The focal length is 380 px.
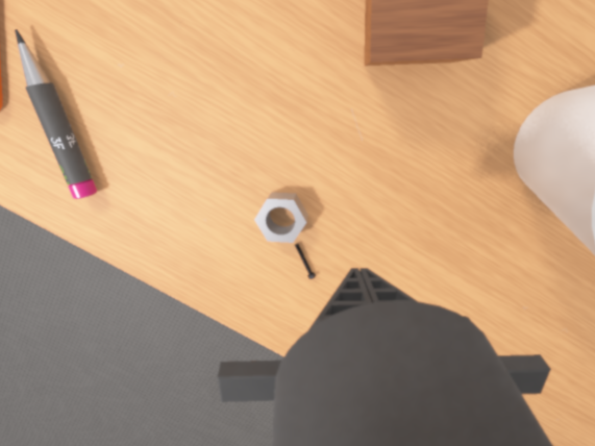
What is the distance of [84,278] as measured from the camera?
135.6 cm

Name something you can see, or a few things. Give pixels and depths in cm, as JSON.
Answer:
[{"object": "bolt", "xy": [304, 262], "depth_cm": 23.6}, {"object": "nut", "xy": [276, 229], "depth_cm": 22.6}, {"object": "marker", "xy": [55, 124], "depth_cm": 21.3}, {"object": "block", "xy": [424, 17], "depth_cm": 14.8}, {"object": "cup", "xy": [581, 165], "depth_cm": 13.0}]

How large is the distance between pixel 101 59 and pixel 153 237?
10.4 cm

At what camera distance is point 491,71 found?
19.1 cm

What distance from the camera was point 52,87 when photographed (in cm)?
21.2

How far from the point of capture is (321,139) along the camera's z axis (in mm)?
212

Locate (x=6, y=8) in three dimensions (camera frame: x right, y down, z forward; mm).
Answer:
(-153, -113, 206)

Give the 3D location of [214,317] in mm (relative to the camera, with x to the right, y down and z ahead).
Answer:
(-56, 64, 261)

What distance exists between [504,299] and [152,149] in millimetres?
231

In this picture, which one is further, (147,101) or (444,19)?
(147,101)

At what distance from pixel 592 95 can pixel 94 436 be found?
1997 millimetres

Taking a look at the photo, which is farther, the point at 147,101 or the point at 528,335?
the point at 528,335

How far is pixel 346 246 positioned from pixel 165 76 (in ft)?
0.459

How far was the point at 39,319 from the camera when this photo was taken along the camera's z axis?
56.70 inches

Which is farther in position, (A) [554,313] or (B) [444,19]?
(A) [554,313]

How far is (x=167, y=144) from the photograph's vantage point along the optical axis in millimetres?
223

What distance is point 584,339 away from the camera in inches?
9.37

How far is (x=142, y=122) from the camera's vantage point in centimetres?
22.0
